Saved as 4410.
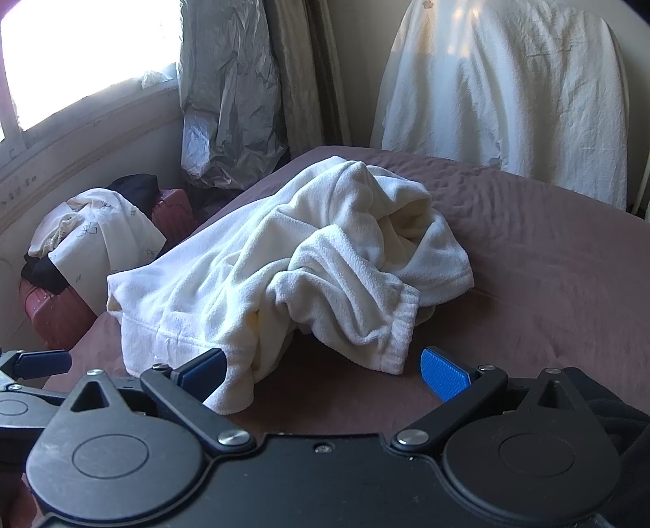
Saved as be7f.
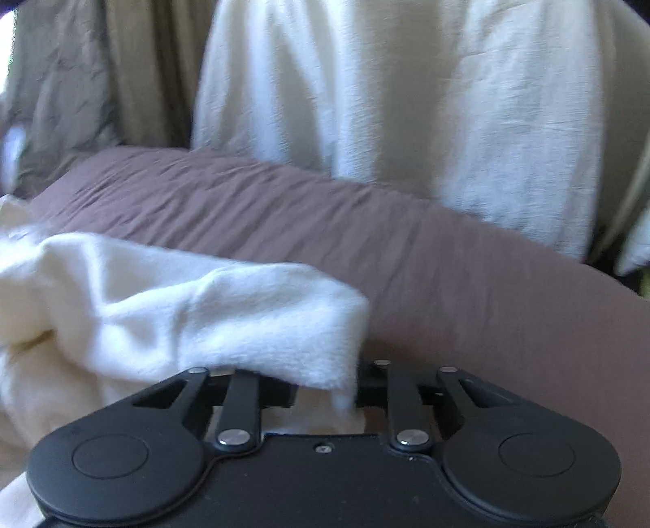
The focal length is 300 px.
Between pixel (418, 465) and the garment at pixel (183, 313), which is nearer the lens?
Pixel (418, 465).
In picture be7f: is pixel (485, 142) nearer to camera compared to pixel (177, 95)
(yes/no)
Yes.
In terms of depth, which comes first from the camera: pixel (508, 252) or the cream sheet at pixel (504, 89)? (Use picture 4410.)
Pixel (508, 252).
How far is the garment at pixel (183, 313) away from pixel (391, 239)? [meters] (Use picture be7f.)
About 0.20 m.
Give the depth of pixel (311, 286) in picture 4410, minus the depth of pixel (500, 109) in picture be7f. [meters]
-0.04 m.
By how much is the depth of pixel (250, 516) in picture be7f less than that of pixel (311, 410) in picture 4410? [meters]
0.23 m.
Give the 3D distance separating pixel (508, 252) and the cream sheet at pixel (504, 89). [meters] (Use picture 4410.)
About 0.54 m.
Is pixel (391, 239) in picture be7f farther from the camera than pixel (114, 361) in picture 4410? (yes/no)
No.
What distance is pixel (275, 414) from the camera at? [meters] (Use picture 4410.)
About 0.27 m.
